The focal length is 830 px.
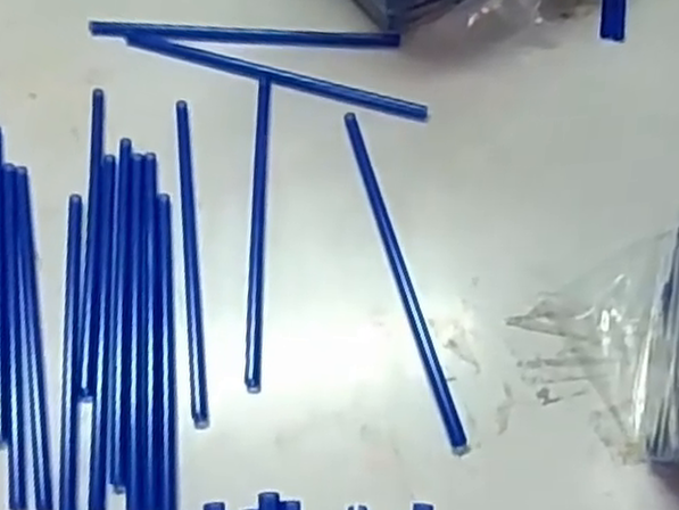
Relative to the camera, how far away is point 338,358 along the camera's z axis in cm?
47.2

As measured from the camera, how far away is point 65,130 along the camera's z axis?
23.29 inches

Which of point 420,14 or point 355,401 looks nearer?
point 355,401

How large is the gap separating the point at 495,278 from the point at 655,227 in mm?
102

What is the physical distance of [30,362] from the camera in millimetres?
475

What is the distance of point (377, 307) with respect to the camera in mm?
487

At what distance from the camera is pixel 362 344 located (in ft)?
1.559

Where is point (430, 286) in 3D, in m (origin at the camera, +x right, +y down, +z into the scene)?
(0.054, 0.019, 0.499)

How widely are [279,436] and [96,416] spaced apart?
102 millimetres

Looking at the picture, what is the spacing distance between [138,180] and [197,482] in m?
0.218

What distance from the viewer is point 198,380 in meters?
0.467

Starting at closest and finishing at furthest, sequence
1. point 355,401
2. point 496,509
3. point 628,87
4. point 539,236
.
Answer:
point 496,509 < point 355,401 < point 539,236 < point 628,87

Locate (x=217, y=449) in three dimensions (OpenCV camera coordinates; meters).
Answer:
(-0.065, 0.104, 0.444)

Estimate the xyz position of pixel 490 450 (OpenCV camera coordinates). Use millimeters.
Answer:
(78, 101, 432)

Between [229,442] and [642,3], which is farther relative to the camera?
[642,3]

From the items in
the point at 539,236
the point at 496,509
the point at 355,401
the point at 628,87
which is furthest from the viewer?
the point at 628,87

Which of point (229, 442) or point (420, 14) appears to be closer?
point (229, 442)

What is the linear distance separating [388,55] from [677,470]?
13.85 inches

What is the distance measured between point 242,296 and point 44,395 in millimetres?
125

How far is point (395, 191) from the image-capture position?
54.1 cm

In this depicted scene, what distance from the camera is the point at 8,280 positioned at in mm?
511

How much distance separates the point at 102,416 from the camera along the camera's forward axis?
454 mm

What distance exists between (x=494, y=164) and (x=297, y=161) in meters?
0.131
